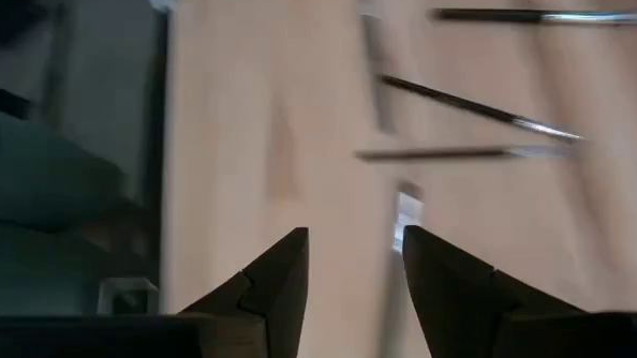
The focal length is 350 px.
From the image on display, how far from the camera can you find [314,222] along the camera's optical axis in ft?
0.872

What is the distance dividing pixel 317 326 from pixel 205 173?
0.164 metres

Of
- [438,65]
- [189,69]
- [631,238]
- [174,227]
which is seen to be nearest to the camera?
[631,238]

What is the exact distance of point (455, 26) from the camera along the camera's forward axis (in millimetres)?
264

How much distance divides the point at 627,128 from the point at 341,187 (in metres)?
0.187

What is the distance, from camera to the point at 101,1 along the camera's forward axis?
0.440 meters

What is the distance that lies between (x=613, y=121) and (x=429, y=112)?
0.113m

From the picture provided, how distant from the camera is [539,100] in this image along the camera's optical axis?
23.0 cm

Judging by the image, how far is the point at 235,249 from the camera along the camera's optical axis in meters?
0.284

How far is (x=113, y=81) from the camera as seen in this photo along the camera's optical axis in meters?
0.396

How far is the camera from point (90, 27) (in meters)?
0.434

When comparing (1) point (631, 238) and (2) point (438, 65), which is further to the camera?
(2) point (438, 65)

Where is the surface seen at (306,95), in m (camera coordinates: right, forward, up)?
(-0.010, 0.297, 0.071)

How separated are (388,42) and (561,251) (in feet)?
0.640

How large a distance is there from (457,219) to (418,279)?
0.507 feet

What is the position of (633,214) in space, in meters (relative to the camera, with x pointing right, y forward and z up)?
(0.184, 0.196, -0.021)

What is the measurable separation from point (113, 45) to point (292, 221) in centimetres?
32.3

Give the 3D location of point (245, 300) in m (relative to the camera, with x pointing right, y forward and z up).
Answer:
(-0.013, 0.062, -0.022)

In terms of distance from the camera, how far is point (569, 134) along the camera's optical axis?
218 millimetres

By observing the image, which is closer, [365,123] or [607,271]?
[607,271]

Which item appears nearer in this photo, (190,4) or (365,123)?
(365,123)

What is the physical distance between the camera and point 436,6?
27.4 centimetres

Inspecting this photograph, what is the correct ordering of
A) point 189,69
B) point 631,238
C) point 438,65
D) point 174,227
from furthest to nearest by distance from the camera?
point 189,69 > point 174,227 > point 438,65 > point 631,238
